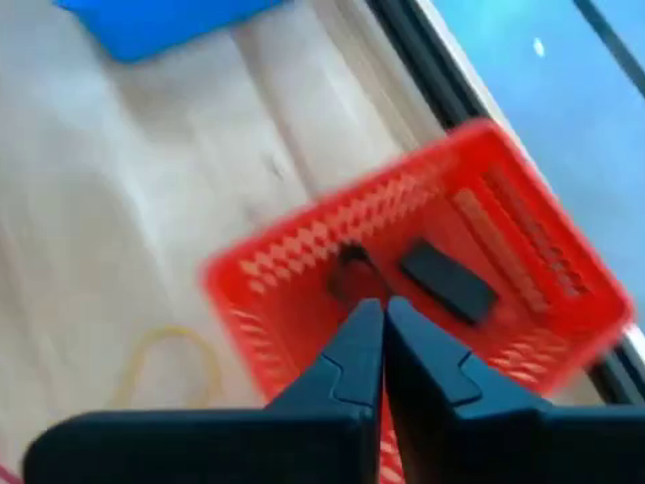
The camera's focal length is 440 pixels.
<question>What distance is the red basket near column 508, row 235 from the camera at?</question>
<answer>8.6 in</answer>
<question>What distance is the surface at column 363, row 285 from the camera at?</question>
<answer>8.9 in</answer>
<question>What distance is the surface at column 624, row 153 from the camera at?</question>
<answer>41.8 in</answer>
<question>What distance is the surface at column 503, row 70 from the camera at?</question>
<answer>45.5 in</answer>
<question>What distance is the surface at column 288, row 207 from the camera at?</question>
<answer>9.5 in</answer>
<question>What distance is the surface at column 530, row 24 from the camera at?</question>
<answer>46.8 in</answer>
